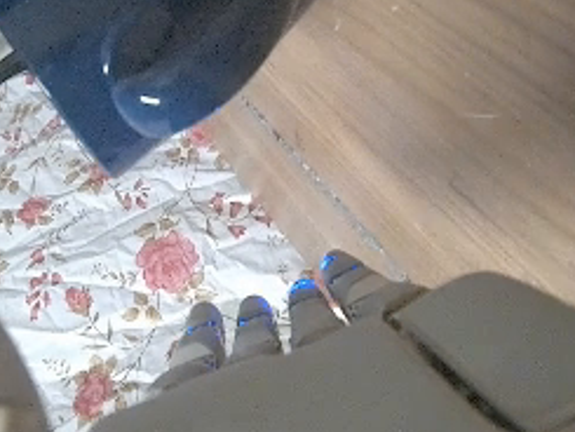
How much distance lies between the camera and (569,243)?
0.590 feet

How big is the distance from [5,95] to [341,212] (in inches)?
30.61

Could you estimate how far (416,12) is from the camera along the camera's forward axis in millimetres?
172

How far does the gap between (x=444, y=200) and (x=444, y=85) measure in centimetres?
6.2

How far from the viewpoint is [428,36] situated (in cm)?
17.5

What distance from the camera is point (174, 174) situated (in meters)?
0.740

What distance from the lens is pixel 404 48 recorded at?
0.190 meters

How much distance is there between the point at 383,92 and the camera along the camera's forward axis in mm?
223

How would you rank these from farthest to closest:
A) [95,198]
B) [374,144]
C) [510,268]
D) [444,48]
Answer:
1. [95,198]
2. [374,144]
3. [510,268]
4. [444,48]

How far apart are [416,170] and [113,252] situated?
55.6 cm

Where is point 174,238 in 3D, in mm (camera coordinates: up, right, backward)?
(-28, -156, -699)

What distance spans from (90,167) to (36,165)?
107 millimetres

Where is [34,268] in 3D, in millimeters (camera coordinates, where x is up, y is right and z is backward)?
(-70, -368, -715)

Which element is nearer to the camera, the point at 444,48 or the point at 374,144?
the point at 444,48

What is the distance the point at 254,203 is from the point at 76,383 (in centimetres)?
31.5

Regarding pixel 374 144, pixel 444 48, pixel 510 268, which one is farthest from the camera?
pixel 374 144

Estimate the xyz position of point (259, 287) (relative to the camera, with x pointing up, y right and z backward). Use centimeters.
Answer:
(-8.2, -3.9, -65.3)

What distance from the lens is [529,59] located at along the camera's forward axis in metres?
0.145

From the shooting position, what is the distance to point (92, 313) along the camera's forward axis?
0.671 meters

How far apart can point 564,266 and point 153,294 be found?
55.7 centimetres

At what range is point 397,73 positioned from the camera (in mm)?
203

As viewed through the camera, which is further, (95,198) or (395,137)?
(95,198)

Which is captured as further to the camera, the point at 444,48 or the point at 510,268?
the point at 510,268
